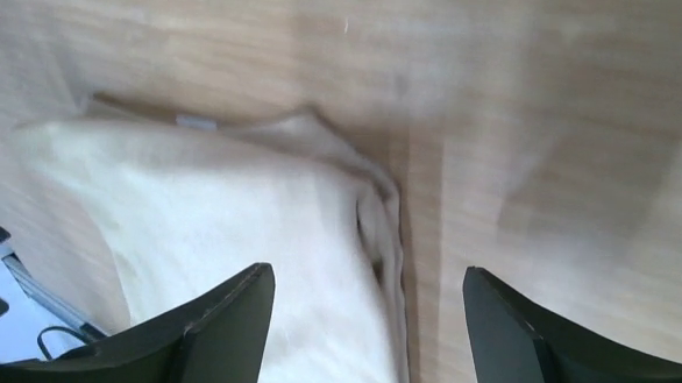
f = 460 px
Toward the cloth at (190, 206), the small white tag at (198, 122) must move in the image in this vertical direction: down.
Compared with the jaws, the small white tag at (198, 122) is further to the left in the image.
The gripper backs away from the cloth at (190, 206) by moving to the right.
